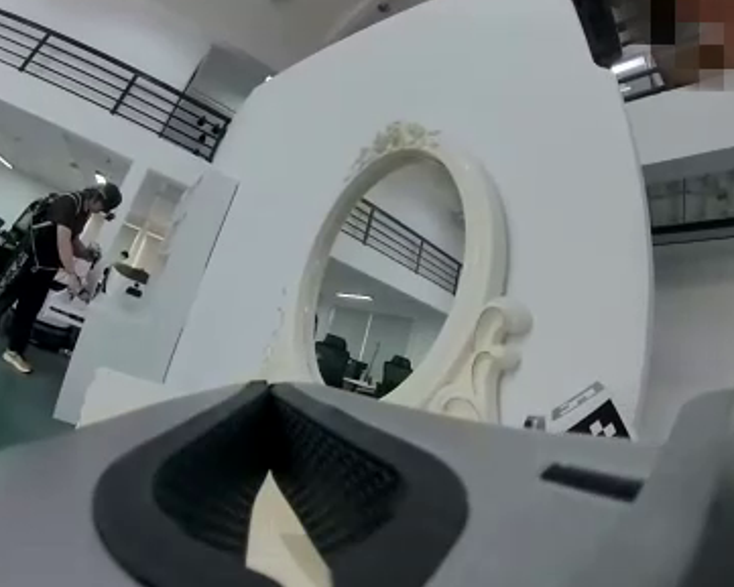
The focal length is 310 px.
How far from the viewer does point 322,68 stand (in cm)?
150.0

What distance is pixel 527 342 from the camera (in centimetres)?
44.5

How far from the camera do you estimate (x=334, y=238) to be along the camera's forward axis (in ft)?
2.82

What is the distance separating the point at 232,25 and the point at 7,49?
3436 millimetres

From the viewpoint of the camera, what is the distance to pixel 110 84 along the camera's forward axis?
236.7cm

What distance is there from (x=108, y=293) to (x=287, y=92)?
99.52 inches

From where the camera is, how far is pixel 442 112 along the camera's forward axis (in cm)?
69.6

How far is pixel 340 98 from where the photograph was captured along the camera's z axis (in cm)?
115.8

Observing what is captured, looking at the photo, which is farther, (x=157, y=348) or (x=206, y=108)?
(x=206, y=108)

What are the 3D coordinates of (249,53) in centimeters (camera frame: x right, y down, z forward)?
(-163.5, -378.1, 364.1)

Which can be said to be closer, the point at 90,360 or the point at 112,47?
the point at 90,360

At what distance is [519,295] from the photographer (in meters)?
0.47

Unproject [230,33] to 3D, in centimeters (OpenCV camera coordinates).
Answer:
(-186.4, -406.0, 336.2)

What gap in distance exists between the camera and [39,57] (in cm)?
162.5

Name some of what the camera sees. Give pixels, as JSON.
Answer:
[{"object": "ornate oval mirror", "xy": [405, 271]}]

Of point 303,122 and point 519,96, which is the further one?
point 303,122

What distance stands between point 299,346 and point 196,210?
1.52 m

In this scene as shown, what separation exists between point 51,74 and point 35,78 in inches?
10.85
